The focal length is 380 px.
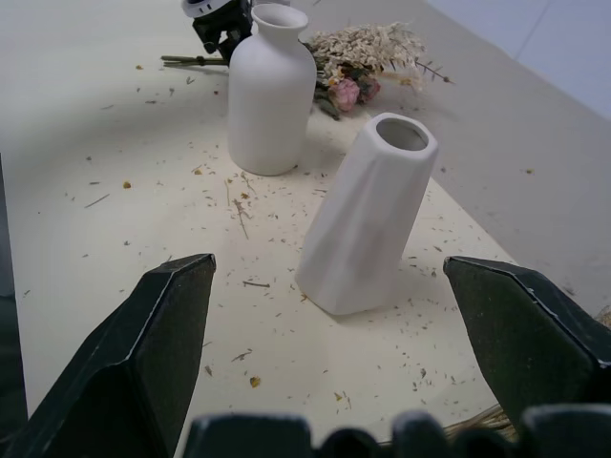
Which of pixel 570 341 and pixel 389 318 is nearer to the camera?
pixel 570 341

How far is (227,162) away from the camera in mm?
378

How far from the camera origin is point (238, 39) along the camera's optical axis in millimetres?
419

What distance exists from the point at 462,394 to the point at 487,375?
0.695ft

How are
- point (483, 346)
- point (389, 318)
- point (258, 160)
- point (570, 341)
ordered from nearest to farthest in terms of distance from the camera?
point (570, 341)
point (483, 346)
point (389, 318)
point (258, 160)

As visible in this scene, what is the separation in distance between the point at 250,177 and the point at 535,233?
0.301m

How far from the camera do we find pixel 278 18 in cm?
30.4

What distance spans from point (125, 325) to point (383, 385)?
0.764 feet

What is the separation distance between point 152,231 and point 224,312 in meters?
0.095

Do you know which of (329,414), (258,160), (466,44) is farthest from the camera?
(466,44)

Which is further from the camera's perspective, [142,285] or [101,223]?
[101,223]

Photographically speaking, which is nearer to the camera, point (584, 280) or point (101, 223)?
point (101, 223)

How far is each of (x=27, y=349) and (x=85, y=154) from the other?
0.622ft

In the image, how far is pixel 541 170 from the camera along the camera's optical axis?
0.476 metres

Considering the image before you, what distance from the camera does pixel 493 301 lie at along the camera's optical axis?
0.083 metres

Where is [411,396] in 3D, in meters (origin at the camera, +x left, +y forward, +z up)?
(-0.075, 0.258, -0.116)

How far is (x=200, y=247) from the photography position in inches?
12.03

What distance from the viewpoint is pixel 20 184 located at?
0.310 meters

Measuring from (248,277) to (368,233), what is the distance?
0.113 metres

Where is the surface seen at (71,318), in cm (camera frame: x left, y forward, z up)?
(15.4, 24.7, -6.0)

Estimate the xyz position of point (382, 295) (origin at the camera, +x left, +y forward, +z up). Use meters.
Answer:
(-0.058, 0.274, -0.049)

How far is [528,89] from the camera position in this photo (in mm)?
629

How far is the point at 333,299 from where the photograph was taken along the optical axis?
0.878 feet
